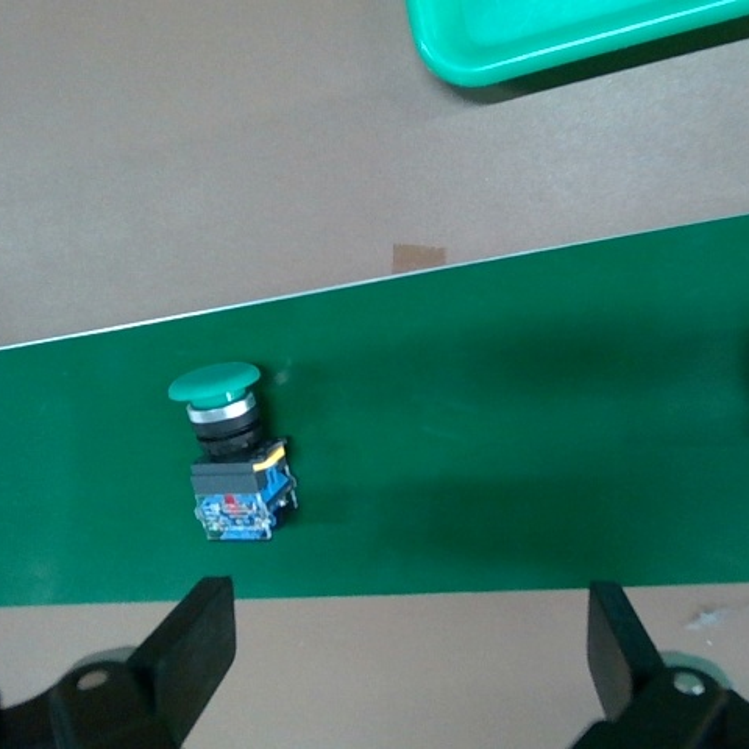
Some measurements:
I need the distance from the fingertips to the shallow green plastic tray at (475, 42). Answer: 250 mm
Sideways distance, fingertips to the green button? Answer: left 93 mm
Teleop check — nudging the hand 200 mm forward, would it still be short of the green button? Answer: nope
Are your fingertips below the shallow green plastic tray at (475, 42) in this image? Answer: yep
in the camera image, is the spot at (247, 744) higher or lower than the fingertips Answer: lower
